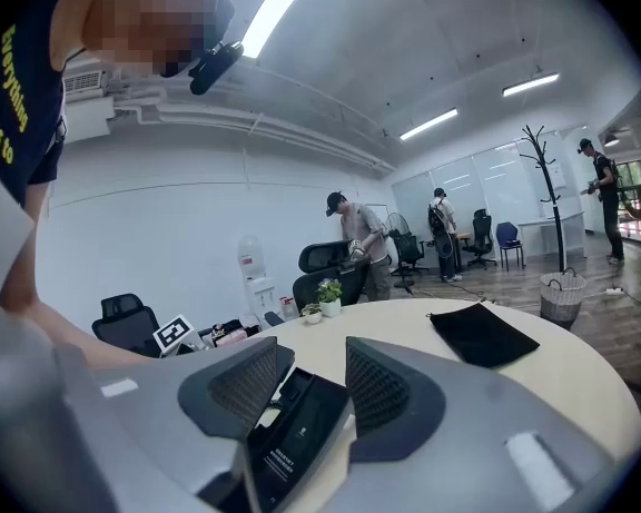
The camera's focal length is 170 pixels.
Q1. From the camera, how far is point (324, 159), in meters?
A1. About 3.094 meters

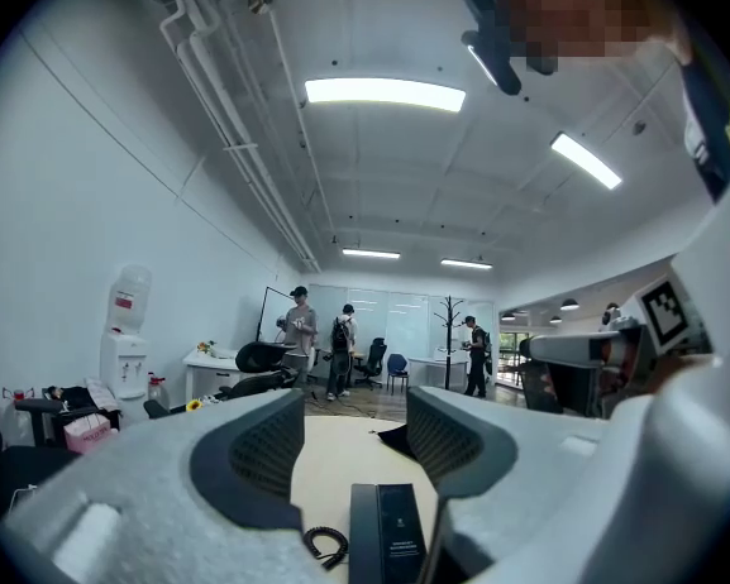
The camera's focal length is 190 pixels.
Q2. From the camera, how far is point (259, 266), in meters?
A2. About 2.954 meters

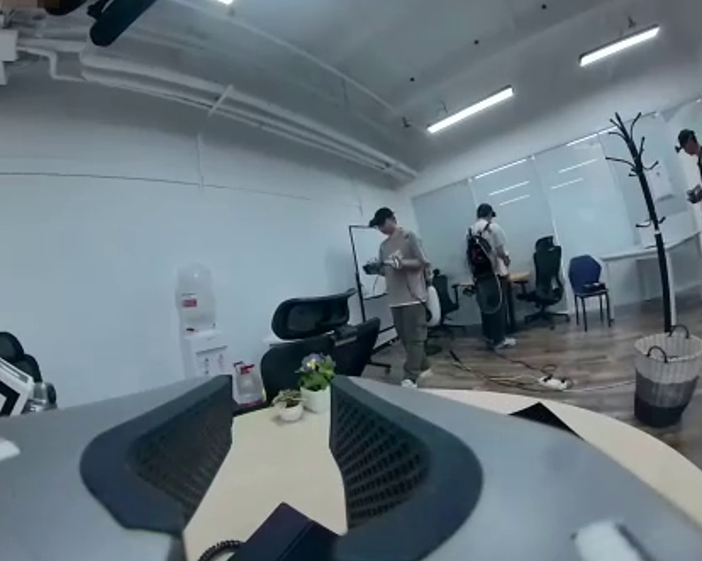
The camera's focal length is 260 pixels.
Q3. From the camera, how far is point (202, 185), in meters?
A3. About 1.938 meters

